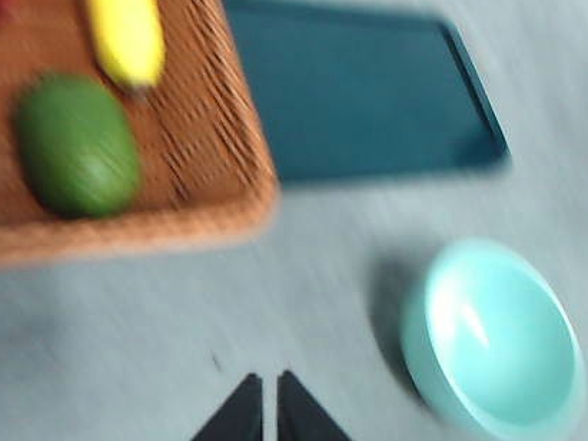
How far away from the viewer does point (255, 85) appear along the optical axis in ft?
1.506

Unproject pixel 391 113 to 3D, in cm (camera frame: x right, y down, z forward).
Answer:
(7.7, -8.4, 52.0)

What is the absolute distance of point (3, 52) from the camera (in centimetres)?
36.6

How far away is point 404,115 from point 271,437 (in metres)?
0.284

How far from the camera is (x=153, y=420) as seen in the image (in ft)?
1.083

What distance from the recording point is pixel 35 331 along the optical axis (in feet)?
1.047

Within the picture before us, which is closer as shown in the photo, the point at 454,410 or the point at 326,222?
the point at 454,410

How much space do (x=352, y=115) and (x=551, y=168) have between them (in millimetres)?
216

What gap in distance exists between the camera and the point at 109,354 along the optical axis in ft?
1.092

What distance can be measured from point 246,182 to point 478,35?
1.239ft

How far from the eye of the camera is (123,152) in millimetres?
314

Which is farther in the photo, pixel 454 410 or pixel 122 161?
pixel 454 410

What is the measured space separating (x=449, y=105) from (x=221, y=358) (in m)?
0.317

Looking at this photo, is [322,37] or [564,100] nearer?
[322,37]

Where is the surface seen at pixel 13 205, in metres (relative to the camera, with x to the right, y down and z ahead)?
(-0.144, -0.008, 0.331)

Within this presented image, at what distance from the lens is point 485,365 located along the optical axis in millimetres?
447

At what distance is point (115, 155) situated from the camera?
0.309m

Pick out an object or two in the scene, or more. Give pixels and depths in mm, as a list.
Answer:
- avocado (80, 145): 301 mm
- wicker basket (218, 198): 362 mm
- dark tray (362, 85): 516 mm
